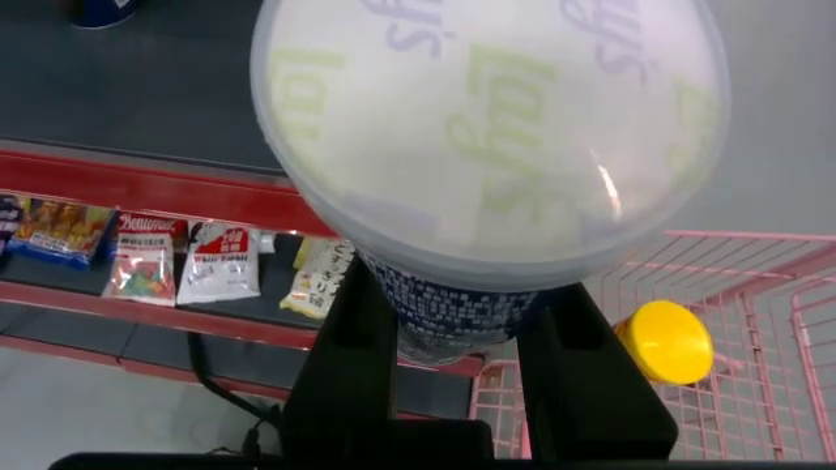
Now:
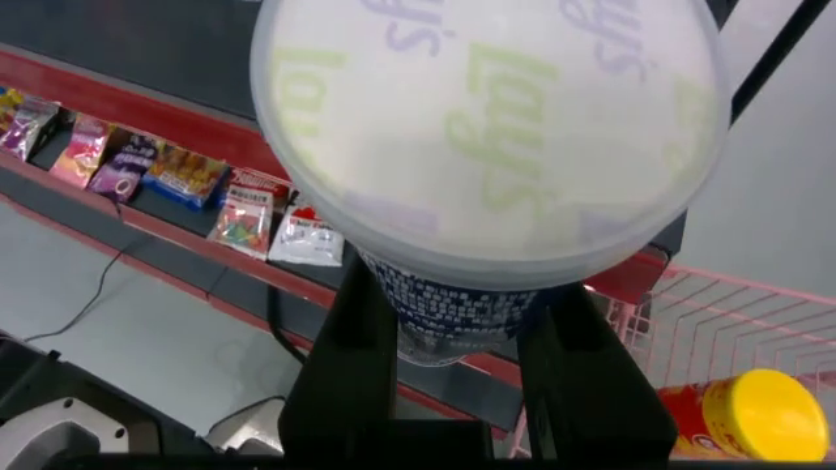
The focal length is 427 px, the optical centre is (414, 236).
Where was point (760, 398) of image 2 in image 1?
[658, 331]
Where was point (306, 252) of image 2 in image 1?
[218, 288]
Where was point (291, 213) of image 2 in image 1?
[195, 251]
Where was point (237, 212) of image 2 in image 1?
[132, 261]
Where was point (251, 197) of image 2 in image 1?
[146, 242]
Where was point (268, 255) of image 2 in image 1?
[177, 300]
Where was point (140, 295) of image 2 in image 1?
[33, 378]
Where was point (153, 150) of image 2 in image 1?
[17, 211]
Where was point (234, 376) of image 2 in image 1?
[165, 441]
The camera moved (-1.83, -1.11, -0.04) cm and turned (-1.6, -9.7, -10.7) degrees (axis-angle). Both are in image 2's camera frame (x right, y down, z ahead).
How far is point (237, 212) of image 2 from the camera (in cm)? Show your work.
In image 1: (132, 261)
Lens distortion: small
Corrected for the turn = (132, 261) rotated by (1.6, 9.7, 10.7) degrees = (227, 206)
Disparity in x = 227 − 237 = -10 px
Pixels from centre = 227 − 414 = -187 px
Depth = (focal length × move right − pixels from centre × move ahead) ÷ disparity = (427 × (-1.83) − (-187) × (-0.04)) ÷ (-10) = (-781.41 − 7.48) ÷ (-10) = -788.89 ÷ (-10) = 78.9 cm
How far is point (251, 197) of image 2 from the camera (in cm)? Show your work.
In image 1: (146, 242)
Lens distortion: small
Corrected for the turn = (146, 242) rotated by (1.6, 9.7, 10.7) degrees = (241, 191)
Disparity in x = 241 − 251 = -10 px
Pixels from centre = 241 − 414 = -173 px
Depth = (focal length × move right − pixels from centre × move ahead) ÷ disparity = (427 × (-1.83) − (-173) × (-0.04)) ÷ (-10) = (-781.41 − 6.92) ÷ (-10) = -788.33 ÷ (-10) = 78.8 cm
